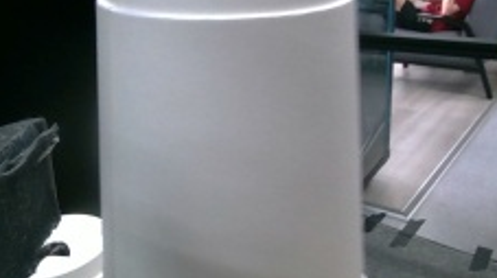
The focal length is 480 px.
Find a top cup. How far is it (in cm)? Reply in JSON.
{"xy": [228, 163], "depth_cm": 10.5}
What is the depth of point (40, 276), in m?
0.210
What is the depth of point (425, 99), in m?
3.142
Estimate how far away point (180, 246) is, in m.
0.111
